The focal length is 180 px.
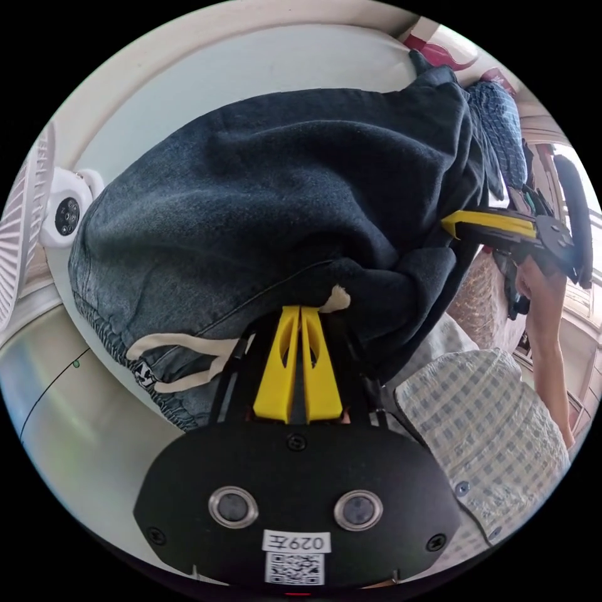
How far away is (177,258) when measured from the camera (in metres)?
0.144

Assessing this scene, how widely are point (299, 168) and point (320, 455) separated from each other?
0.667 ft

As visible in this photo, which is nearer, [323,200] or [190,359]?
[323,200]

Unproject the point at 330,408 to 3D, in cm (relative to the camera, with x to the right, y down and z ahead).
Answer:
(1.1, 3.9, 6.0)

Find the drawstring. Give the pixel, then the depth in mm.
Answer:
[199, 344], 160 mm

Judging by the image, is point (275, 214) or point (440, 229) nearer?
point (275, 214)

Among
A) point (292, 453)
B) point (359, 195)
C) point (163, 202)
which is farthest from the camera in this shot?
point (359, 195)

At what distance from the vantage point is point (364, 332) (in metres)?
0.163

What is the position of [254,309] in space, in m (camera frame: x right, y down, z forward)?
(-0.049, 0.003, 0.174)

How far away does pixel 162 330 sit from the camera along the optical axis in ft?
0.501

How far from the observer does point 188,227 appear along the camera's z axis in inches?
4.32

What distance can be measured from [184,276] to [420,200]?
0.265 meters

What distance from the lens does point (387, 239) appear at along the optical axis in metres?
0.177

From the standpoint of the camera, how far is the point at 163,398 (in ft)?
0.591

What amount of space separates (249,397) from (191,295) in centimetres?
13.4

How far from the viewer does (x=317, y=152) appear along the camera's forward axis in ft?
0.450

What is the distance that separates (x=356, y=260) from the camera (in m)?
0.143
